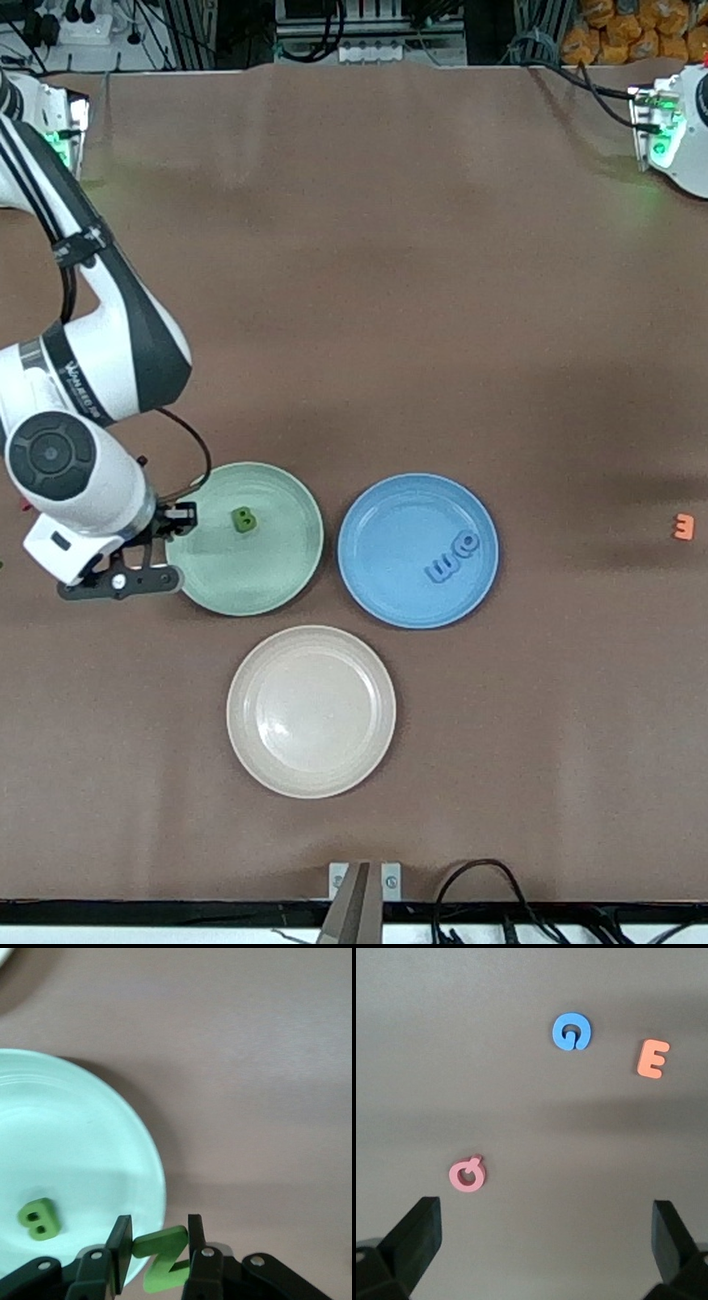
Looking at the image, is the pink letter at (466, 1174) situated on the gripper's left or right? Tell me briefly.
Left for the pink letter at (466, 1174).
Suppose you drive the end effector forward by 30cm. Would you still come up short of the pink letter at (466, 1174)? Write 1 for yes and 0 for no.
0
